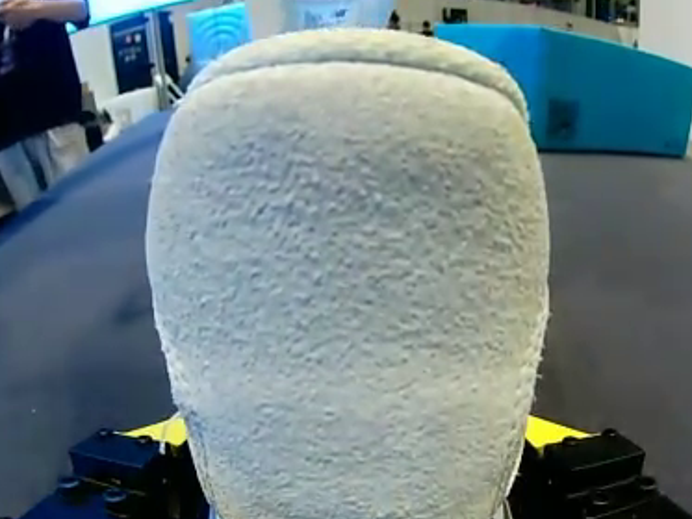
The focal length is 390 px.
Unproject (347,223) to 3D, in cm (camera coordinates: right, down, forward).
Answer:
(0.0, -0.5, 5.3)

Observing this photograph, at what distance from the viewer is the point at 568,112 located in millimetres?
364

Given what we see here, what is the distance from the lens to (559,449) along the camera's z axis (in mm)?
68

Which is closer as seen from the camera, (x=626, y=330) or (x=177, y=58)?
(x=626, y=330)

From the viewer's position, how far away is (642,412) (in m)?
0.117

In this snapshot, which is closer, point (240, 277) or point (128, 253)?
point (240, 277)

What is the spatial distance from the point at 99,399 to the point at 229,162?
153 millimetres

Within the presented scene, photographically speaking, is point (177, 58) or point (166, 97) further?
point (177, 58)

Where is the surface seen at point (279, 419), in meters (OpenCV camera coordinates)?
(-0.011, 0.025, 0.056)

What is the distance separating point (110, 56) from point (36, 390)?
5.156 m

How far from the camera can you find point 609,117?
1.206 feet

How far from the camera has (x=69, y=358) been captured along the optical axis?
16.6 centimetres

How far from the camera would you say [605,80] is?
1.122 ft

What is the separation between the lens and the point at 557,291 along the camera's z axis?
0.189 metres

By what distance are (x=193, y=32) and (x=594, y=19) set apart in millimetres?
5939

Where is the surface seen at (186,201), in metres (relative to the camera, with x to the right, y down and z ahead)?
(-0.024, -0.009, 0.056)

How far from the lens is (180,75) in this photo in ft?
12.781

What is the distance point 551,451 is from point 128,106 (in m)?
4.687

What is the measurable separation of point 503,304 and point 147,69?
16.681 feet

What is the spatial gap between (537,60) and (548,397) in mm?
360

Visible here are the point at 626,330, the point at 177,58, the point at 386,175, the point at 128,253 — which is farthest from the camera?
the point at 177,58

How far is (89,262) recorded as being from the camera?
9.87 inches

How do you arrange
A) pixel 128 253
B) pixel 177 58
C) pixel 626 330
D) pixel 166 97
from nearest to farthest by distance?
pixel 626 330, pixel 128 253, pixel 166 97, pixel 177 58
